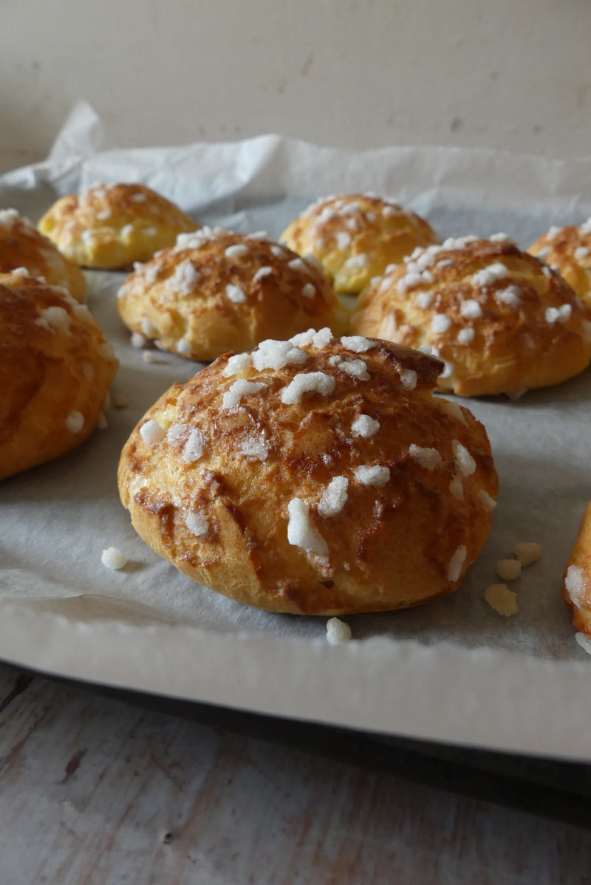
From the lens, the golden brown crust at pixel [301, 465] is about 14.9 cm away.
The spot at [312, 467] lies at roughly 14.9 cm from the camera.
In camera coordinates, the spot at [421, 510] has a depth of 14.8 cm.
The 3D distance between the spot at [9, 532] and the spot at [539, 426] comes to 9.6 cm.
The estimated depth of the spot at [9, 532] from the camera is 16.9 cm.
